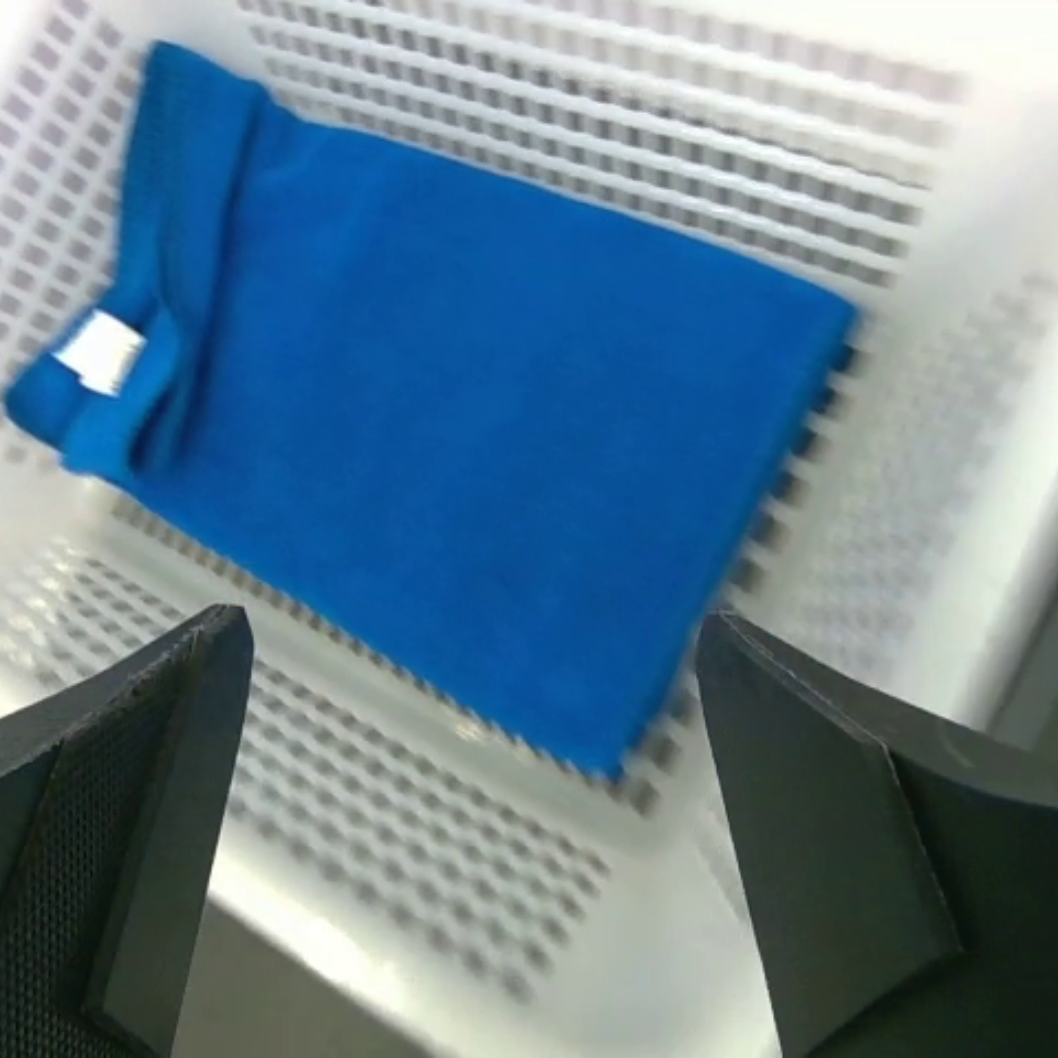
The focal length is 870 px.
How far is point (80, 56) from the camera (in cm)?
31.1
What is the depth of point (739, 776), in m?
0.127
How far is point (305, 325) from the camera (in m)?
0.325
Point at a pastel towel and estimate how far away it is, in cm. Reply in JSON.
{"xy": [483, 413], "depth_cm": 29.8}
